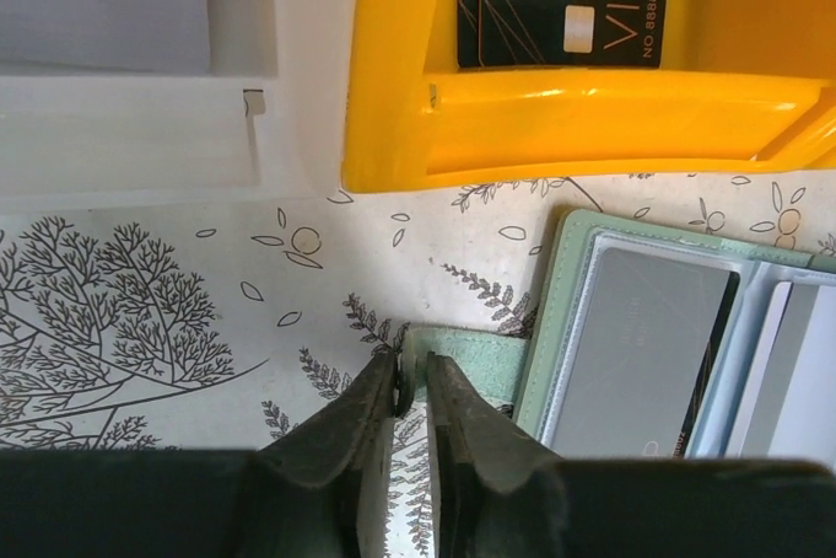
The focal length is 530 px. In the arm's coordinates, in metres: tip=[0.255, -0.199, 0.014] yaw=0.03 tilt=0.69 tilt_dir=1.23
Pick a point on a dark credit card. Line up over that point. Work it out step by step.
Dark credit card: pixel (514, 31)
Going straight down, the gripper lands at: (409, 362)
Gap right in the image ≈ 0.026 m
Gap up in the image ≈ 0.088 m
Image right, in the arm's axes = (cos(yaw), sin(yaw)) = (cos(0.03), sin(0.03)) = (1.000, 0.030)
Image up, in the arm's axes = (-sin(yaw), cos(yaw)) = (-0.030, 1.000)
Move = gap right · image right + gap up · image up = 0.026 · (1.000, 0.030) + 0.088 · (-0.030, 1.000) = (0.023, 0.089) m
Goal = tip + move = (0.255, -0.199) + (0.023, 0.089) = (0.278, -0.110) m
Length of the move = √(0.023² + 0.089²) = 0.092 m
Lined up before moving (within 0.02 m)? 0.092 ≥ 0.02, so no
